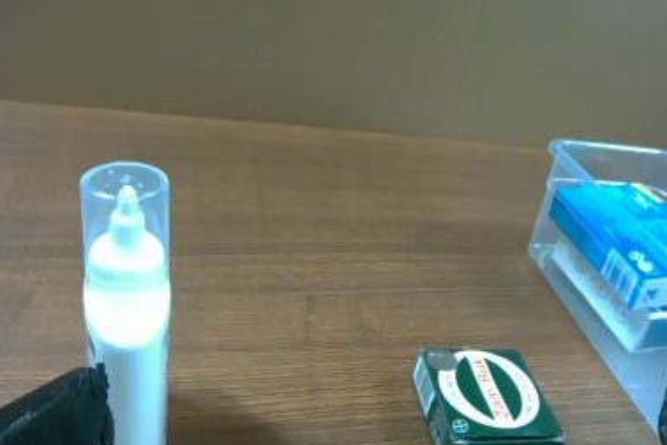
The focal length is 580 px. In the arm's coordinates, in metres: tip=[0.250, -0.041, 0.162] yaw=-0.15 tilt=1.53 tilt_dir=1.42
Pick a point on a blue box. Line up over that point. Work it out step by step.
Blue box: pixel (644, 235)
Going straight down, the gripper lands: below the image
Gap right in the image ≈ 0.193 m
Gap up in the image ≈ 0.259 m
Image right, in the arm's axes = (cos(yaw), sin(yaw)) = (cos(-0.15), sin(-0.15)) = (0.989, -0.149)
Image up, in the arm's axes = (-sin(yaw), cos(yaw)) = (0.149, 0.989)
Move = gap right × image right + gap up × image up = 0.193 × (0.989, -0.149) + 0.259 × (0.149, 0.989) = (0.229, 0.227) m
Goal = tip + move = (0.250, -0.041) + (0.229, 0.227) = (0.479, 0.186) m
Distance to move = √(0.229² + 0.227²) = 0.322 m
Lined up before the move (within 0.02 m)? 0.322 ≥ 0.02, so no
